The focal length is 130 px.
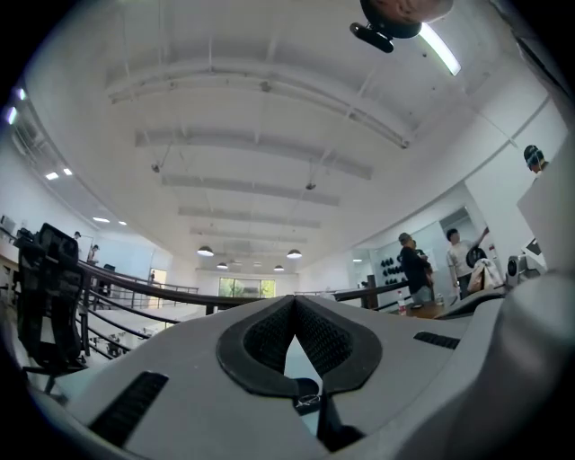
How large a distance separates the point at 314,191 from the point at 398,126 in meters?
2.54

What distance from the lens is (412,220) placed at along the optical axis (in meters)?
2.69

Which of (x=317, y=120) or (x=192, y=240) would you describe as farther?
(x=192, y=240)

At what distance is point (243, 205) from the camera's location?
158.21 inches

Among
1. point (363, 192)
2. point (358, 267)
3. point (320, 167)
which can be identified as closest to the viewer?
point (320, 167)

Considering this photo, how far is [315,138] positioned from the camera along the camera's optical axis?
235.8 centimetres

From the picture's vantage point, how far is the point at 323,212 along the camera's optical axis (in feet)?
15.05

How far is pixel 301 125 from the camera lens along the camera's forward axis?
210.0 centimetres

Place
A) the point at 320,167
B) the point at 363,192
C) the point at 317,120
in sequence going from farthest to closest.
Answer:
the point at 363,192, the point at 320,167, the point at 317,120

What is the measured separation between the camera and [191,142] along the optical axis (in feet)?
6.79

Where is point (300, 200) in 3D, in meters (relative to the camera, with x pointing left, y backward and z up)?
(-0.247, -3.956, 0.813)

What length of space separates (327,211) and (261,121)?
10.954ft

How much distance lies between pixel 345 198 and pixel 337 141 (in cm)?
210.5

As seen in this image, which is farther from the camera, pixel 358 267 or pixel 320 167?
pixel 358 267

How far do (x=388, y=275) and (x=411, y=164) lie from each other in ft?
12.44

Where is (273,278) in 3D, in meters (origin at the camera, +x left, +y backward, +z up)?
(0.947, -6.661, -2.545)

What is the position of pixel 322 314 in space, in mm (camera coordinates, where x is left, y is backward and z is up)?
(-18, -73, -52)

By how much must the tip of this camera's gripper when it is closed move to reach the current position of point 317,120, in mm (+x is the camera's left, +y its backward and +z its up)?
(-437, -1893, 1943)

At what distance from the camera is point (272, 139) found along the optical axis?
93.45 inches

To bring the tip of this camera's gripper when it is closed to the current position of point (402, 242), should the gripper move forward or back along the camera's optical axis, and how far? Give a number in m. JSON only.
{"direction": "forward", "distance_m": 1.636}

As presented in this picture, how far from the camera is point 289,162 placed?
9.414 ft

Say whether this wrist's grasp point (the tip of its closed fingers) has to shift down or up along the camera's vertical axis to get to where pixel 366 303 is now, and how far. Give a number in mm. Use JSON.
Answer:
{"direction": "down", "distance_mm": 730}

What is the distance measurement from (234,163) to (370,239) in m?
4.04

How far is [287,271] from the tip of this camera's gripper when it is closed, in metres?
7.18

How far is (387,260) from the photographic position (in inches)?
170.02

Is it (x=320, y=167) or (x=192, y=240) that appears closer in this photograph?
(x=320, y=167)

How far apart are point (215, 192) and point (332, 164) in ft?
10.37
